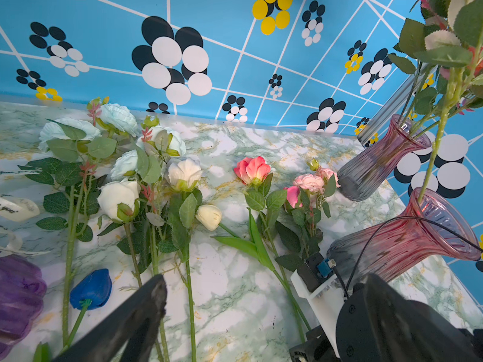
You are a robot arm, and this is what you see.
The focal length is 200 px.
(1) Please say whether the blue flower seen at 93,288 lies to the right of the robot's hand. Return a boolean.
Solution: False
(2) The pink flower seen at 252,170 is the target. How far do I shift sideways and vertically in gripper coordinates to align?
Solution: 17 mm to the left; 103 mm down.
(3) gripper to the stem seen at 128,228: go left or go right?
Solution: Left.
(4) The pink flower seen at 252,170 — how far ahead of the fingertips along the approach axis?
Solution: 317 mm.
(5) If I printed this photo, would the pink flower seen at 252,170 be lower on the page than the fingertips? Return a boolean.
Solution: False.
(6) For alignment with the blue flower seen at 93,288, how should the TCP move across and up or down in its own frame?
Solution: 200 mm to the left; 139 mm down.
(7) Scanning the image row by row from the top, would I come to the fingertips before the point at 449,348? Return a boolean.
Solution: True.
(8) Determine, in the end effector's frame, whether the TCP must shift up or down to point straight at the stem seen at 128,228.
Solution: Down.
